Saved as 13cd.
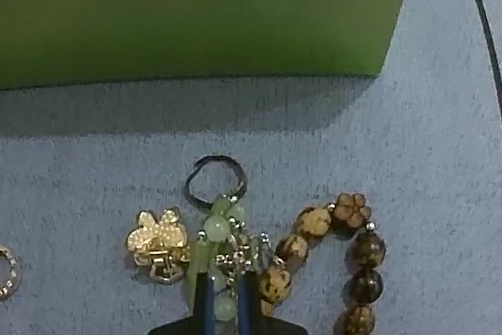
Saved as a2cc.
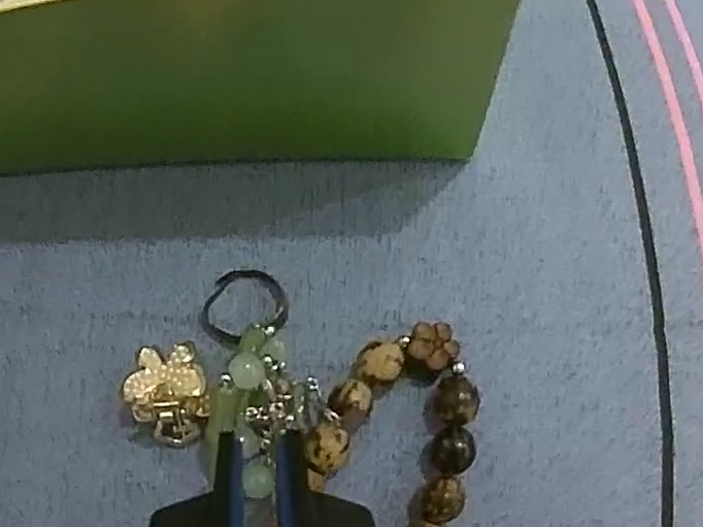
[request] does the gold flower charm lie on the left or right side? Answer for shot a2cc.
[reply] left
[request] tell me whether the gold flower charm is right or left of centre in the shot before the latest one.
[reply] left
